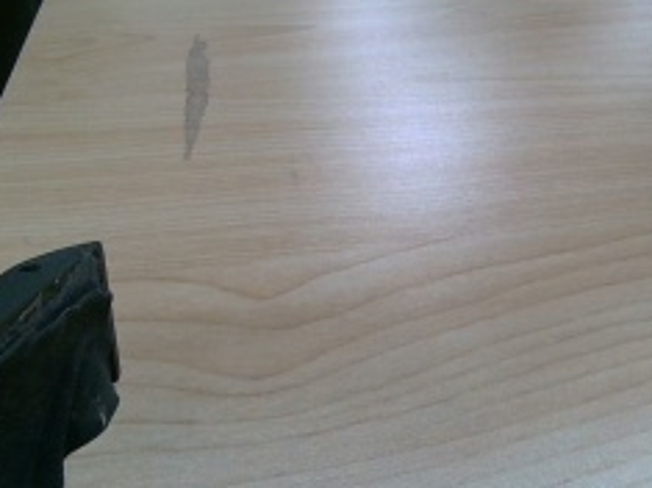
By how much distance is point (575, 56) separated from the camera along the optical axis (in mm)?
259

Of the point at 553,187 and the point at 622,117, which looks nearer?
the point at 553,187

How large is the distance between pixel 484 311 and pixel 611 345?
33 mm

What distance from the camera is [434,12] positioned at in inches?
11.51

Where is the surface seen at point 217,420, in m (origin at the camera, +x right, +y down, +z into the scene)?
(-0.024, 0.040, 0.136)

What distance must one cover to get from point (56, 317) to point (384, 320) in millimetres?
95

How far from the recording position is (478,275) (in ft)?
0.548

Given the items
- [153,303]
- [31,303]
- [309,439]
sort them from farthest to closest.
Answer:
[153,303], [309,439], [31,303]

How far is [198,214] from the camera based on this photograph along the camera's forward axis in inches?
7.37

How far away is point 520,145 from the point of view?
21.2 centimetres

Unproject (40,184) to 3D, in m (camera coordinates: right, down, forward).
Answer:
(-0.092, -0.019, 0.198)

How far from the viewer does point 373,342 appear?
0.495ft

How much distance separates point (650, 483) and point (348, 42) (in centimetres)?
21.0

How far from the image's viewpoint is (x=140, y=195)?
0.194 metres

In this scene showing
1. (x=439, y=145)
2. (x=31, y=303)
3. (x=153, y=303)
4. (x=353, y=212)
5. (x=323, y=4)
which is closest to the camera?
(x=31, y=303)

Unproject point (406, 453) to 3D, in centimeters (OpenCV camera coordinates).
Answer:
(1.8, 4.6, 13.0)

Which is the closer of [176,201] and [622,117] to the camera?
[176,201]

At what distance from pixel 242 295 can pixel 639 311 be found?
106 millimetres

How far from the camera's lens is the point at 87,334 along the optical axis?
81 mm

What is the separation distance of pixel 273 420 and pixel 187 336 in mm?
33

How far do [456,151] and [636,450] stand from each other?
11.5 cm

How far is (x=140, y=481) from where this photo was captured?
0.414ft

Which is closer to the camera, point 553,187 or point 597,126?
point 553,187
